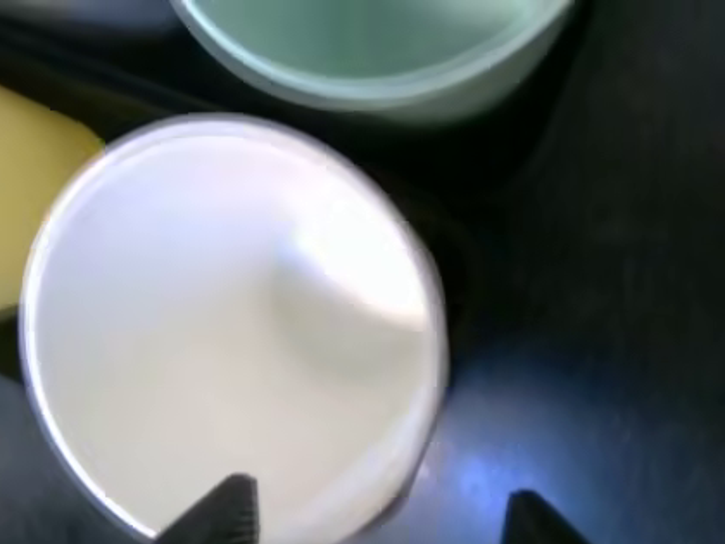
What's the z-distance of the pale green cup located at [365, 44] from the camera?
around 0.159m
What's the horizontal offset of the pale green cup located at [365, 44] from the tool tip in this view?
left: 0.006m
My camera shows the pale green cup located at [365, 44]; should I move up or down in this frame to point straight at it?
up
